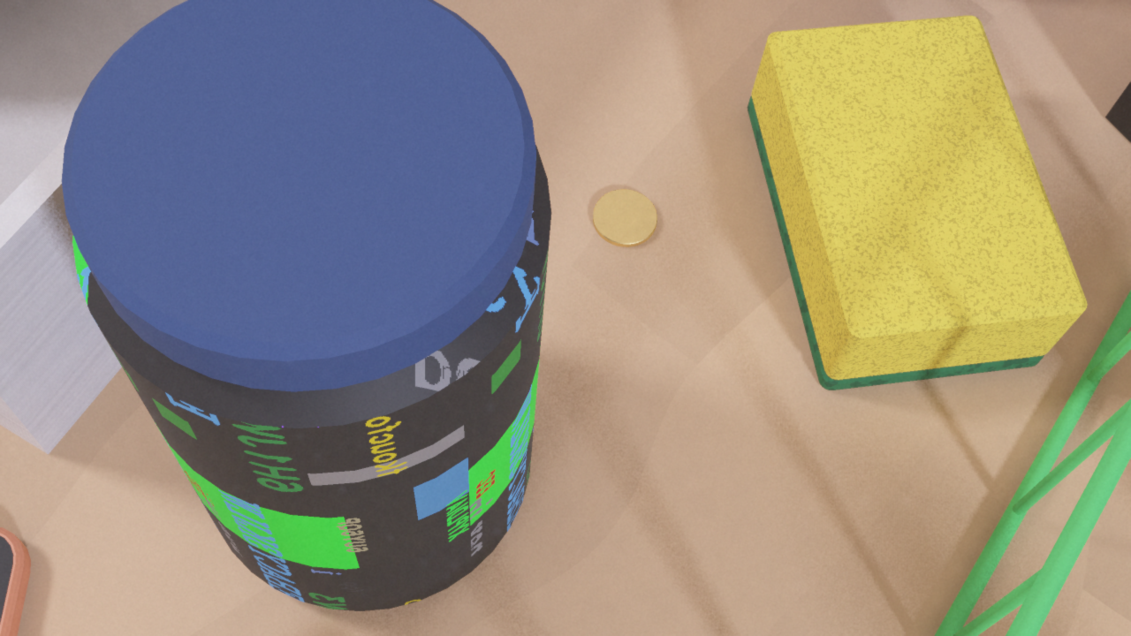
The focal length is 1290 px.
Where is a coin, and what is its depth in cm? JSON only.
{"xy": [625, 217], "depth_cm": 36.4}
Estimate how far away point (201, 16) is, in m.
0.217
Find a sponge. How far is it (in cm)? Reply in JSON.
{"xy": [908, 203], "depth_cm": 33.3}
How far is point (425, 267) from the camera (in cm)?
19.7
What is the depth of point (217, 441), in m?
0.217
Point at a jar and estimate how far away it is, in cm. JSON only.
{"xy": [322, 280], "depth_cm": 19.5}
